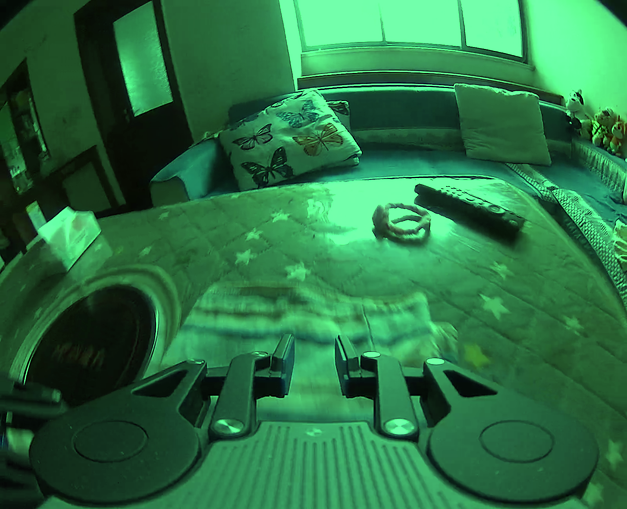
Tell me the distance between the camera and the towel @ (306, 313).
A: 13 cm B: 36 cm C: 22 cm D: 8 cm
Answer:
C
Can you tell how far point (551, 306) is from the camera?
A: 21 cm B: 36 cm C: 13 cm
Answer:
A
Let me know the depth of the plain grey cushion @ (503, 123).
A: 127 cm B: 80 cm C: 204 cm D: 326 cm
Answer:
A
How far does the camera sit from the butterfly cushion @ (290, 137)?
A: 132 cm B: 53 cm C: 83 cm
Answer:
A
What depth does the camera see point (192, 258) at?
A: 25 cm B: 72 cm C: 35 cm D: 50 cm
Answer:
C
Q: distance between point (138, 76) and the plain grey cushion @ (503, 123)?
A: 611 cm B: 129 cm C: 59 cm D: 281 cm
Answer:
D
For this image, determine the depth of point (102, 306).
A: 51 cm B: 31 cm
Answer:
B
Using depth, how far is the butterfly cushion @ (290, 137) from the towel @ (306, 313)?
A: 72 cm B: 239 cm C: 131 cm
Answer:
C
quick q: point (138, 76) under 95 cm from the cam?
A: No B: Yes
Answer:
A
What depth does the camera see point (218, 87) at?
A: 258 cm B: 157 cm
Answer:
B
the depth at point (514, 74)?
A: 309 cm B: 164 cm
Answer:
B
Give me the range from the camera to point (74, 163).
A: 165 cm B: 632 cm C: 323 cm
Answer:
A
